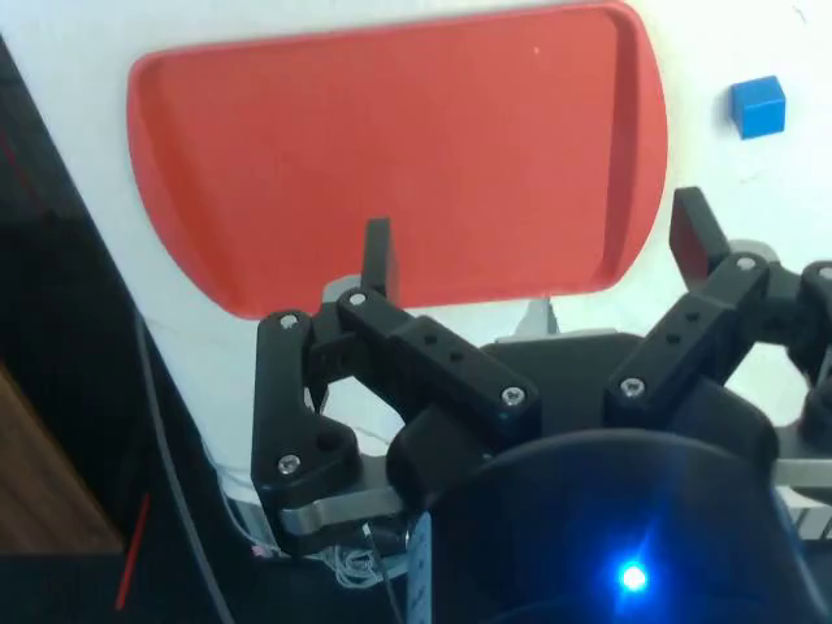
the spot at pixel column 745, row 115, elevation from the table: 2.7 cm
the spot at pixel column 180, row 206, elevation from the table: 1.9 cm
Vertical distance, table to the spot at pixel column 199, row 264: 2.4 cm
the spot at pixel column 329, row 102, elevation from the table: 0.0 cm
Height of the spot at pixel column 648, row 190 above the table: 2.6 cm
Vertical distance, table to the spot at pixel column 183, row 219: 2.1 cm
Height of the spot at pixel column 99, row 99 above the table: 0.0 cm
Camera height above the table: 50.7 cm
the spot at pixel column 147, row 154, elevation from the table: 2.2 cm
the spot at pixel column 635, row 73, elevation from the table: 1.5 cm
